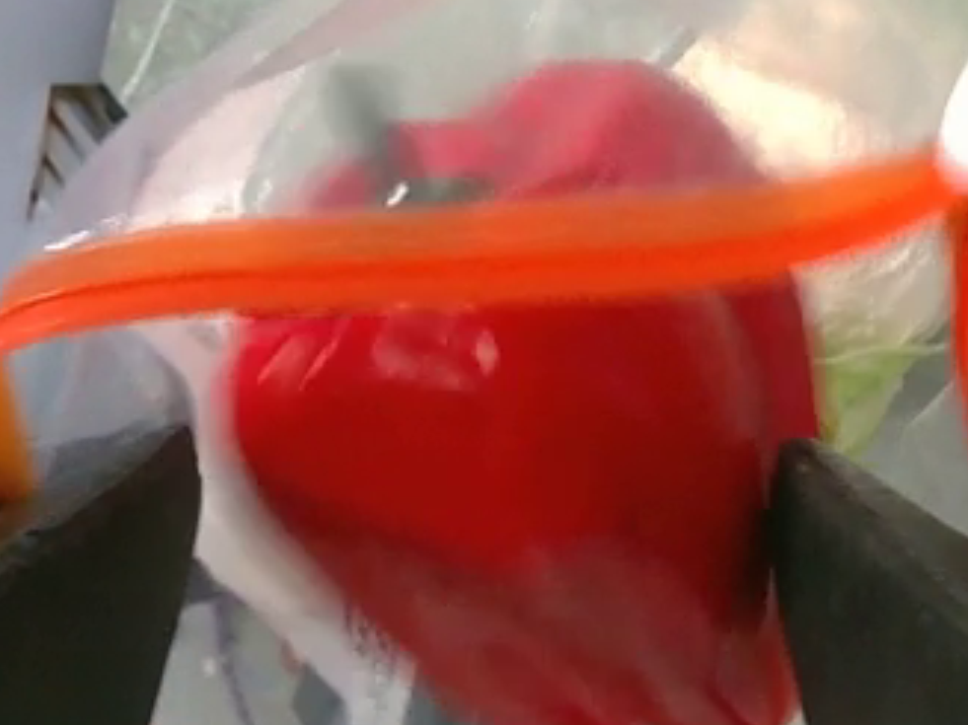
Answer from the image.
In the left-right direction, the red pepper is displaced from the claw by 6 mm to the right.
